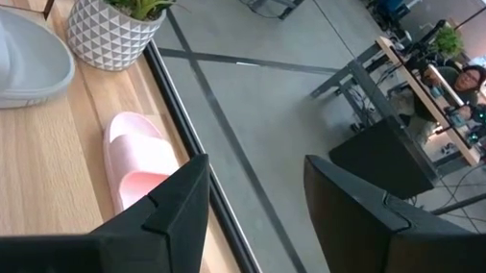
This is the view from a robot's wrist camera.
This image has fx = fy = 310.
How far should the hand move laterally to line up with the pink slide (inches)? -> 5.3 inches to the left
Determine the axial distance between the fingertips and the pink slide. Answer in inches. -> around 10.5 inches
